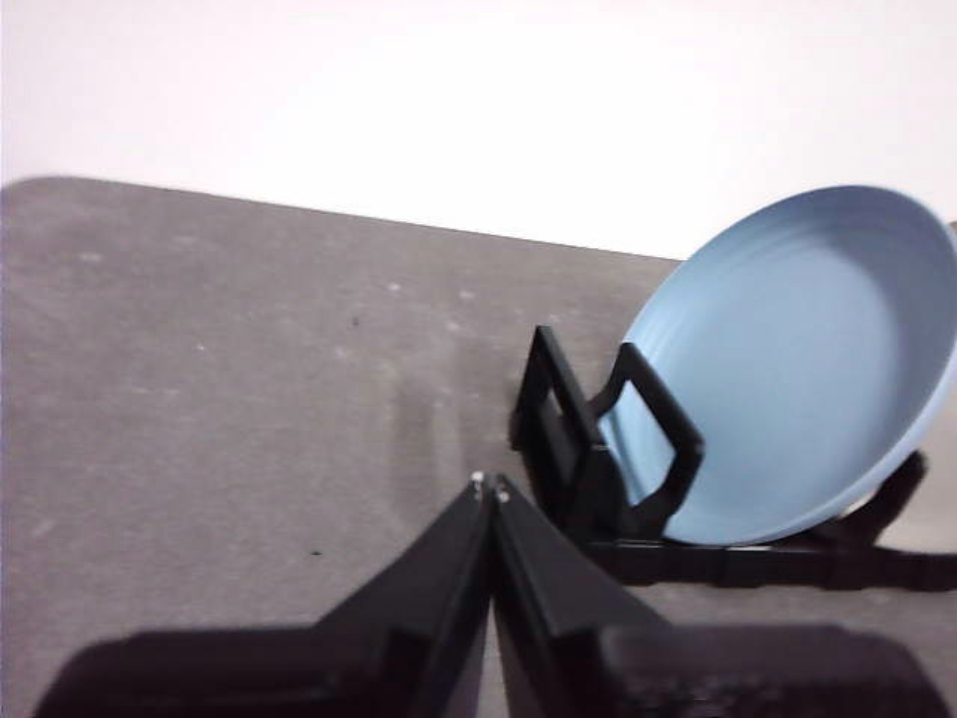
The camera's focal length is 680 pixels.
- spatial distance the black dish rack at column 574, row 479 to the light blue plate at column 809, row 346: 14.9 cm
